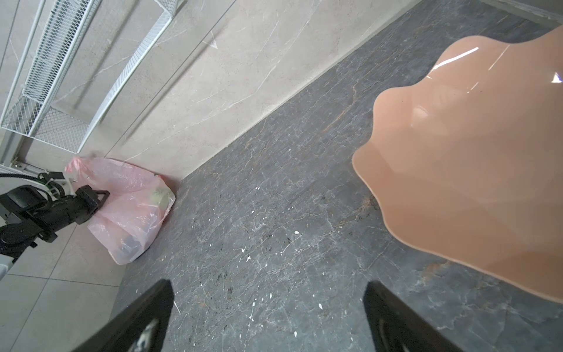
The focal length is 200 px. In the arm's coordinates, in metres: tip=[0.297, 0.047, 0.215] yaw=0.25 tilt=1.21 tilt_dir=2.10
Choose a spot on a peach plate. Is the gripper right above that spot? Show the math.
Peach plate: pixel (472, 152)
Where the gripper would land: (374, 315)
Offset right in the image ≈ 0.158 m
Offset up in the image ≈ 0.142 m
Image right, in the arm's axes = (cos(yaw), sin(yaw)) = (cos(0.25), sin(0.25)) = (0.969, 0.247)
Image up, in the arm's axes = (-sin(yaw), cos(yaw)) = (-0.247, 0.969)
Move = offset right · image right + offset up · image up = 0.158 · (0.969, 0.247) + 0.142 · (-0.247, 0.969) = (0.118, 0.177) m
New position = tip + move = (0.297, 0.047) + (0.118, 0.177) = (0.415, 0.224) m
Length of the move = √(0.118² + 0.177²) = 0.213 m
Lined up (within 0.02 m)? 0.213 ≥ 0.02, so no
